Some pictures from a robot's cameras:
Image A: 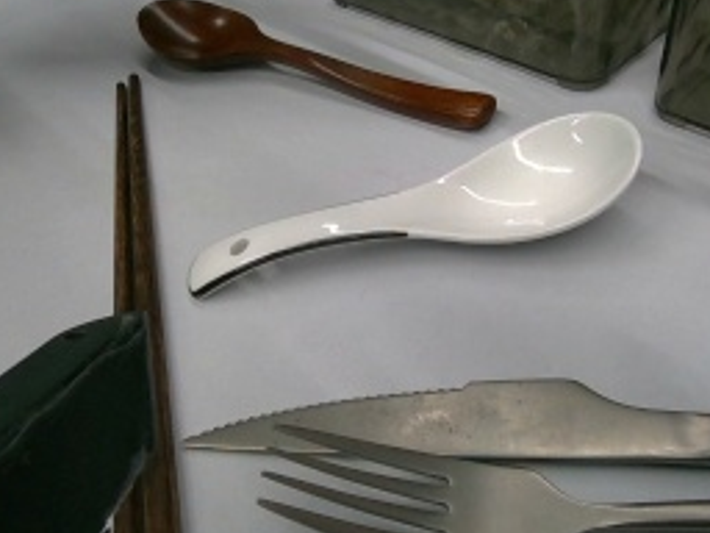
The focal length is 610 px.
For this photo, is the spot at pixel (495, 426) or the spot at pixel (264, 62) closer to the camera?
The spot at pixel (495, 426)
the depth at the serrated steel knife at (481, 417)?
13.8 cm
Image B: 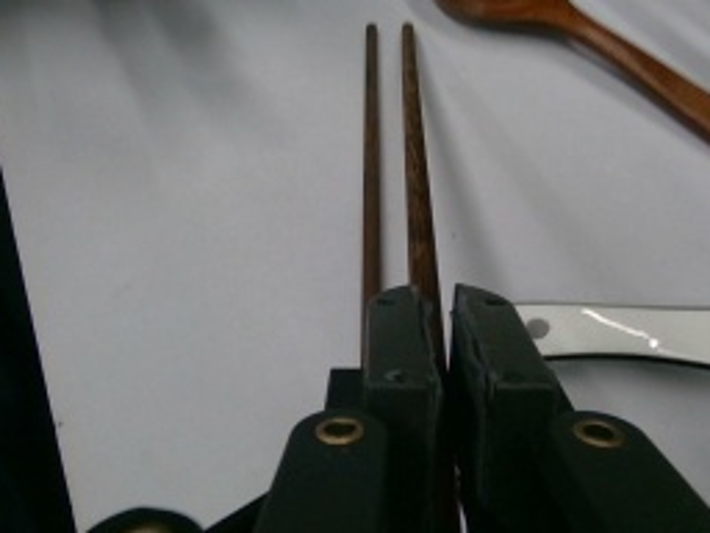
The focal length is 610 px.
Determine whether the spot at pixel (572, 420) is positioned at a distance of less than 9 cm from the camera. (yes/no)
Yes
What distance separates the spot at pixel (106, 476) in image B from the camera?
16.6 cm
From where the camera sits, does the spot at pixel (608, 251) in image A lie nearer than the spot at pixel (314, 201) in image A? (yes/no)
Yes
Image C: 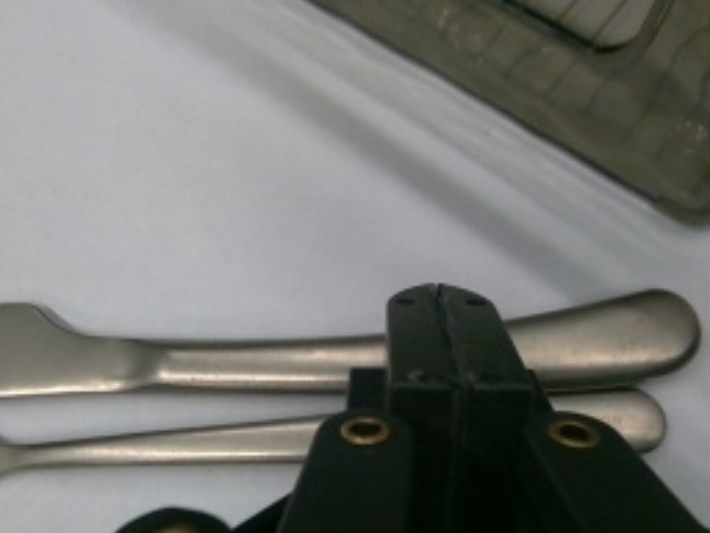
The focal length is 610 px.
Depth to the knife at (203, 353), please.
12.2 cm
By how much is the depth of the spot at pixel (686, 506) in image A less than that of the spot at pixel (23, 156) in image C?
3.2 cm
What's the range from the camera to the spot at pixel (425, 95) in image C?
14.9 cm
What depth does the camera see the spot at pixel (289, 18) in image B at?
25.7 cm
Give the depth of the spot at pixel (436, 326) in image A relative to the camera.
15.9 cm
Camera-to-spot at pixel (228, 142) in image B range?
22.5 cm
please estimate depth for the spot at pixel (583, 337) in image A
14.8 cm
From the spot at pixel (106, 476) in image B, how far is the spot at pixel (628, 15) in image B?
23.1 cm
